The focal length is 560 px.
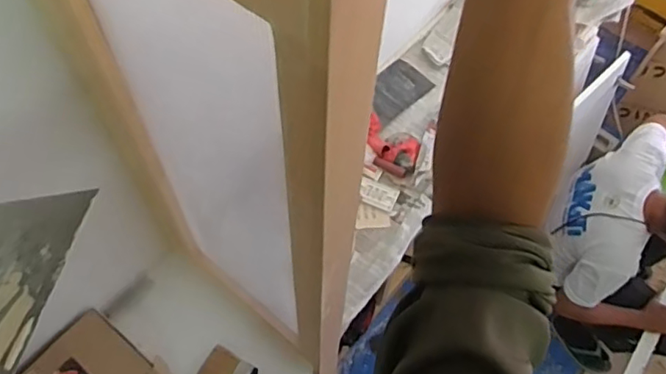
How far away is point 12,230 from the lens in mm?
385

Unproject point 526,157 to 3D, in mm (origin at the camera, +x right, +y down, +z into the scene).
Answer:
(107, -16, 306)

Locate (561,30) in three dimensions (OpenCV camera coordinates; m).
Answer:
(0.112, -0.077, 0.270)

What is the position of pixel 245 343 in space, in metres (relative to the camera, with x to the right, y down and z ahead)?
(-0.218, 0.390, 1.420)

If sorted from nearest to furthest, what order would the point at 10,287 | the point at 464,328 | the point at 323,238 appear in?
1. the point at 464,328
2. the point at 10,287
3. the point at 323,238

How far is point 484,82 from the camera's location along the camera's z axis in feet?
0.974

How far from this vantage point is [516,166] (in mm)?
309

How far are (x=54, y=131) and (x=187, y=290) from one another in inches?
22.91

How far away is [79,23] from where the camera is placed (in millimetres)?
805

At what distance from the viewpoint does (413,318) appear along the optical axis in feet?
1.051

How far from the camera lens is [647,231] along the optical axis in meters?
1.644

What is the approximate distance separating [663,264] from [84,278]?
2388 millimetres

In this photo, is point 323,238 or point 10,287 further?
point 323,238

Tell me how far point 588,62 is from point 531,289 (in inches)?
83.60

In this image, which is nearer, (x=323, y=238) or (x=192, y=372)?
(x=323, y=238)

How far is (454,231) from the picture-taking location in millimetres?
331

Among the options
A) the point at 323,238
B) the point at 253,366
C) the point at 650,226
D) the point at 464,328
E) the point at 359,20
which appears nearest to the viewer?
the point at 464,328

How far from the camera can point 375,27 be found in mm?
434

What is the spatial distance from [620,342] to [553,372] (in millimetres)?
315

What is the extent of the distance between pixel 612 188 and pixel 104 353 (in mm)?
1508

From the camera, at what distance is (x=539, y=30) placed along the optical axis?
26.8 centimetres

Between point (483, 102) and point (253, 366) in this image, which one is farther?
point (253, 366)

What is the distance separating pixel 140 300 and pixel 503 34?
1364 millimetres
